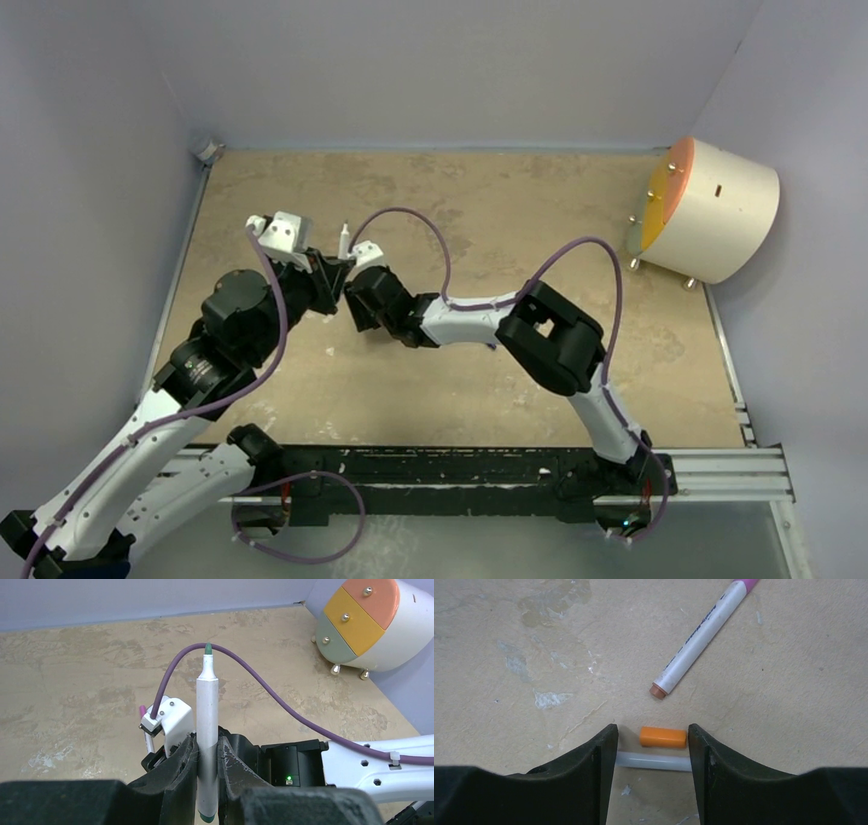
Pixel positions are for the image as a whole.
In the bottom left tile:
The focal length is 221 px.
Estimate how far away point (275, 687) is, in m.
0.599
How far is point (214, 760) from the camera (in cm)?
12.7
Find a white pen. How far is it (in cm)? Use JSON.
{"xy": [208, 712], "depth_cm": 12.2}
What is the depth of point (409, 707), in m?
0.674
